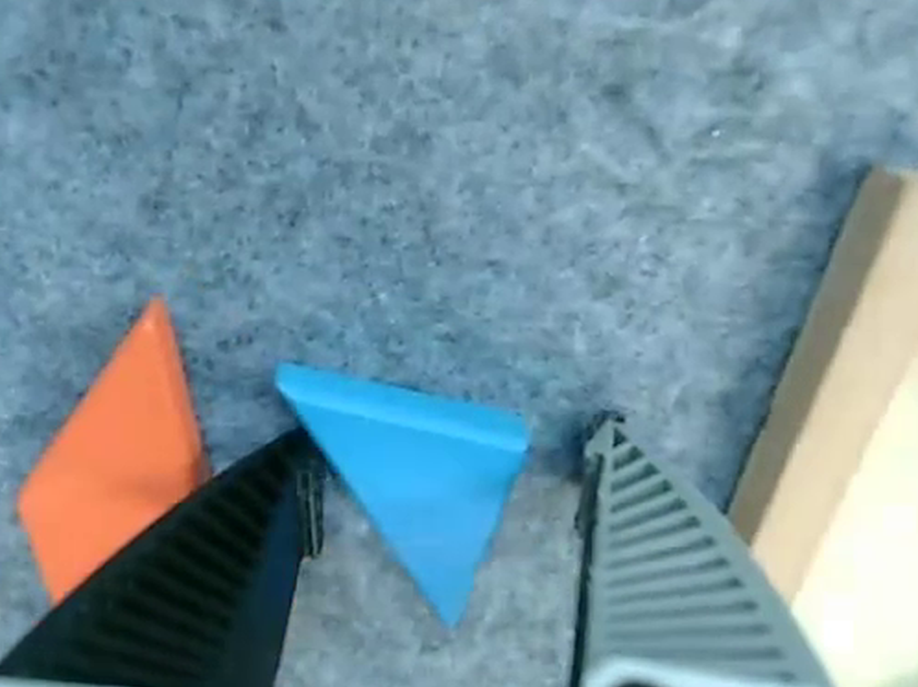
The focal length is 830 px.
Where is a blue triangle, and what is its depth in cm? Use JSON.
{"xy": [411, 455], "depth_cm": 10.8}
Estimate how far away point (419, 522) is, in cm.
11.4
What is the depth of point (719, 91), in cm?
9.7
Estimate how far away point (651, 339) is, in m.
0.110
